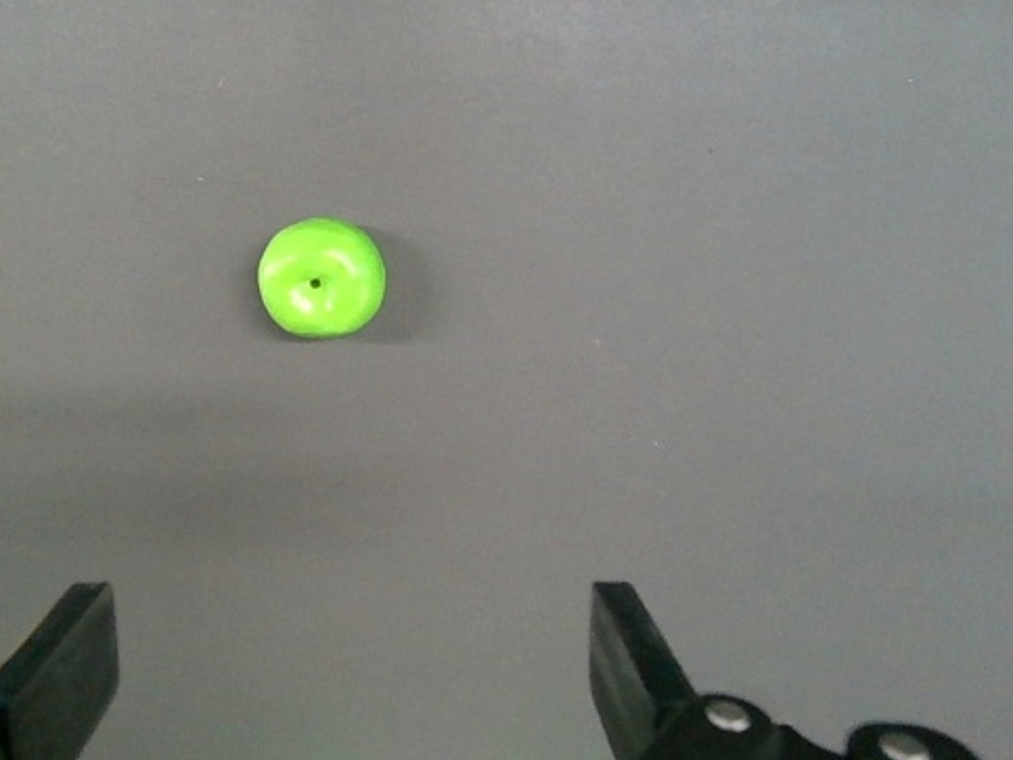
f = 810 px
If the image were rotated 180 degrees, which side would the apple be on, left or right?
Right.

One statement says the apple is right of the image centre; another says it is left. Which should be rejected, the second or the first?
The first.

